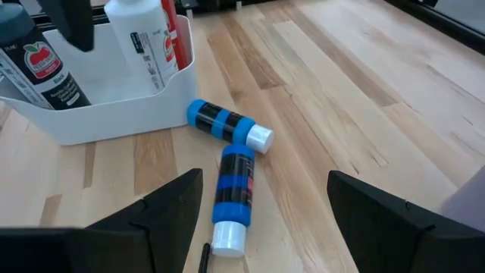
Where is the white bin at [114, 106] left-right relative to the gripper fingers, and how far?
A) left 147 mm B) right 147 mm
A) left 147 mm
Would moving the gripper 200 mm in its pointing direction leave it still before the white bin at [114, 106]?
A) No B) Yes
A) No
